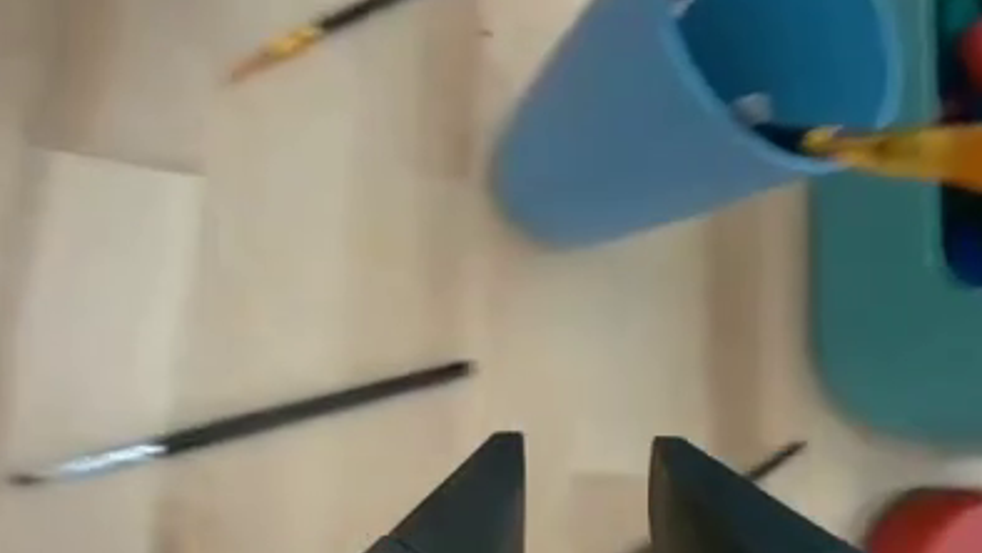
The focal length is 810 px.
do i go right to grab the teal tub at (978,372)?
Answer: yes
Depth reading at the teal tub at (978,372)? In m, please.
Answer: 0.290
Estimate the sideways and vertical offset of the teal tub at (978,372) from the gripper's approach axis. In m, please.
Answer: right 0.154, down 0.053
